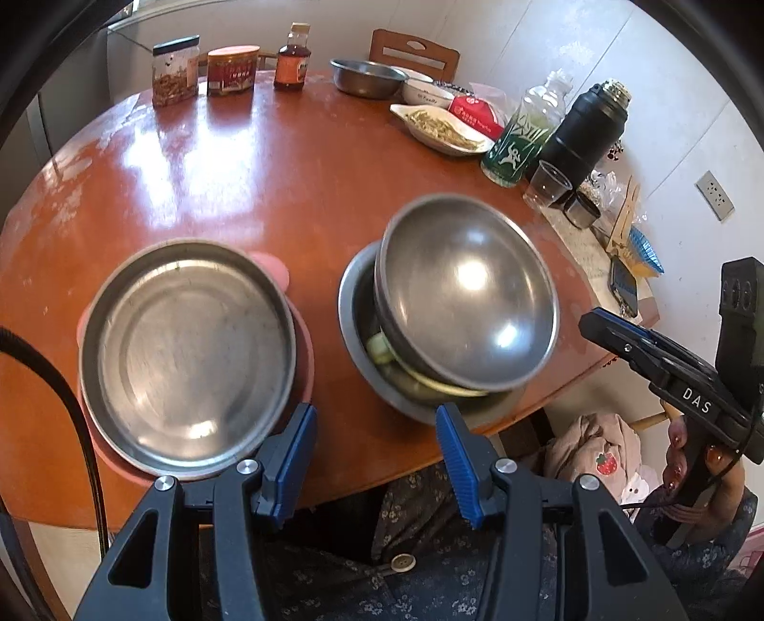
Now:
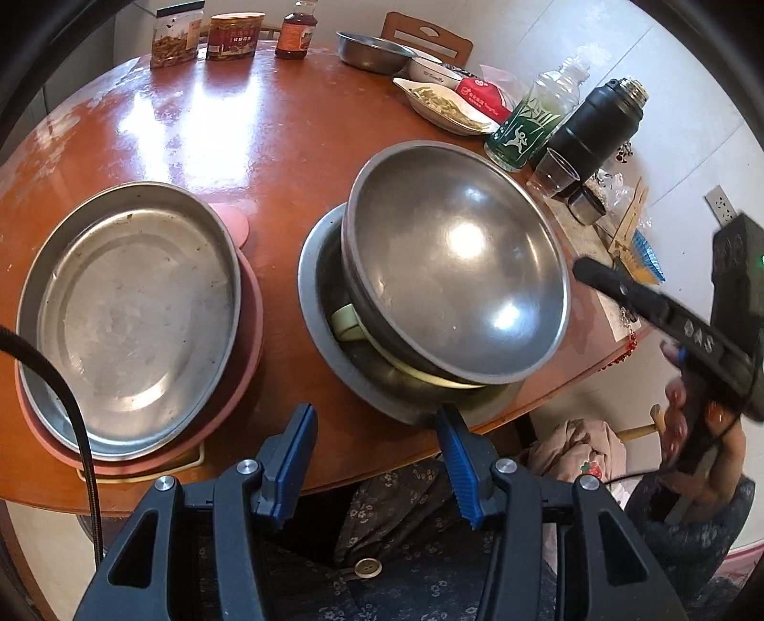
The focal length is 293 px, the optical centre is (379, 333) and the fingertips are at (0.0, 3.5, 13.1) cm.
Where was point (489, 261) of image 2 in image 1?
[491, 289]
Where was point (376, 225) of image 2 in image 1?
[399, 268]
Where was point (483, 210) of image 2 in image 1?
[485, 248]
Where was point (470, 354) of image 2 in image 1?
[479, 367]
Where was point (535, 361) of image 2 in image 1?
[528, 366]
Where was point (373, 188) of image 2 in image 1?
[397, 239]
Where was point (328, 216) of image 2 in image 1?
[356, 260]
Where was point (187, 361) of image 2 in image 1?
[250, 391]
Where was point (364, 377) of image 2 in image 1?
[396, 392]
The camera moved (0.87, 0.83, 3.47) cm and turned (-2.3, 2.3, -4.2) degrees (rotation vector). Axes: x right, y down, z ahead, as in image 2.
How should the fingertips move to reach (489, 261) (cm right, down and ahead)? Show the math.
Match in image 1: (491, 289)
Lens distortion: too large to triangulate
Depth by eye ≈ 13.9 cm
Right of the camera ≈ 5.6 cm
Down from the camera ≈ -3.7 cm
From the fingertips = (right, down, depth) − fingertips = (5.6, -3.7, 13.9) − (0.0, 3.5, 13.1) = (5.6, -7.2, 0.8) cm
Is that point where the fingertips would close? no
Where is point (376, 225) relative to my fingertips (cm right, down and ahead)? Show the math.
Match in image 1: (399, 268)
Lens distortion: too large to triangulate
Depth by eye ≈ 11.8 cm
Right of the camera ≈ -0.1 cm
Down from the camera ≈ -4.6 cm
From the fingertips = (right, down, depth) − fingertips = (-0.1, -4.6, 11.8) − (0.0, 3.5, 13.1) = (-0.1, -8.1, -1.3) cm
Is that point where the fingertips would close? no
